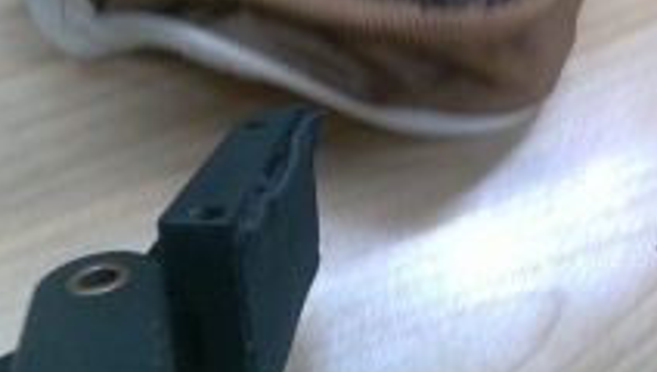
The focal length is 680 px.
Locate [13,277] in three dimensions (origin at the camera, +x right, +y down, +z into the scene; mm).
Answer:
(-56, 16, 134)

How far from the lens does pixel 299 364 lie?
125mm

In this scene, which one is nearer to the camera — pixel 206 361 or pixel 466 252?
pixel 206 361

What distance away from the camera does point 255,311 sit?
0.261 ft

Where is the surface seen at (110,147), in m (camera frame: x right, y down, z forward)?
(-0.044, -0.008, 0.150)

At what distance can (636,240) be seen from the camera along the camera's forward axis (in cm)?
13.9

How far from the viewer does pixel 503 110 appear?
139 millimetres

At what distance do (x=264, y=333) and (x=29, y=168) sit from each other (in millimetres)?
84

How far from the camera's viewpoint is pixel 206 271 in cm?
7.7

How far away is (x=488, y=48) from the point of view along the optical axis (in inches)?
4.74

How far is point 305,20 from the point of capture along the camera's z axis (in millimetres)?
120

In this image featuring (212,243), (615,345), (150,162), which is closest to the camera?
(212,243)

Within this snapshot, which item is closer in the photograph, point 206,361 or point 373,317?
point 206,361

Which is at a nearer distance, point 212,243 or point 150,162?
point 212,243

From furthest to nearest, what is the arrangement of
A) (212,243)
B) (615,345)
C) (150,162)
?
1. (150,162)
2. (615,345)
3. (212,243)

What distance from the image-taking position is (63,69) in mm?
161

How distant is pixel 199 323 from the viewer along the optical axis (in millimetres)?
80

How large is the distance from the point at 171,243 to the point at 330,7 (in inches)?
2.26

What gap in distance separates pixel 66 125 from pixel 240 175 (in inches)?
3.14

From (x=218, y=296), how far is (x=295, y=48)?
59mm

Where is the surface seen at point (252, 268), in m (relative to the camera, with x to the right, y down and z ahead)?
(-0.008, 0.009, 0.078)

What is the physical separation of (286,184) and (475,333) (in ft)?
0.194

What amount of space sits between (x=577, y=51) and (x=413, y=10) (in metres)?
0.073
